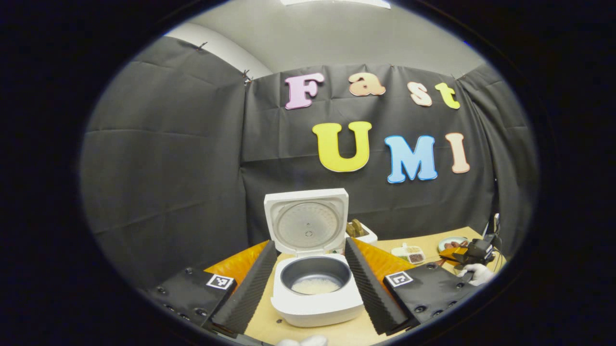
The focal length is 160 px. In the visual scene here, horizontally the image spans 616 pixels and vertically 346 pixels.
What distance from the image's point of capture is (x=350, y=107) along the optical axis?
0.880 meters

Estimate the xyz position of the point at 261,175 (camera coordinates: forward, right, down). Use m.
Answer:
(0.989, -0.309, 0.006)

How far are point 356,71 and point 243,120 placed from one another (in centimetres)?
95.9

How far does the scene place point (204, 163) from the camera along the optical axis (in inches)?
28.54

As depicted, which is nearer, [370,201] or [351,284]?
[351,284]

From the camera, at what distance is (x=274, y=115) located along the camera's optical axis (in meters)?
0.995

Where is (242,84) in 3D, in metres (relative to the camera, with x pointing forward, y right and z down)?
(1.018, -0.560, -0.885)

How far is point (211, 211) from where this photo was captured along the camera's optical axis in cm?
72.9

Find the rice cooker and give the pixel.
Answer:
(315,298)

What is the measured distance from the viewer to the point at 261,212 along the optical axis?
995 millimetres

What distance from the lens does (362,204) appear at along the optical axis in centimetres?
87.8

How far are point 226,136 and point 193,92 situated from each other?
428 mm

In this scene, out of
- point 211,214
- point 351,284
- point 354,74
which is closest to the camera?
point 351,284

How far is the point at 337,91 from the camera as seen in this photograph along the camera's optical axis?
903 millimetres

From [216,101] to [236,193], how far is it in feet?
2.382

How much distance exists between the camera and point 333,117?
904mm

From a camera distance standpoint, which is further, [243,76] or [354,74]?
[243,76]

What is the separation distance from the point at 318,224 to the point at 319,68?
49.11 inches
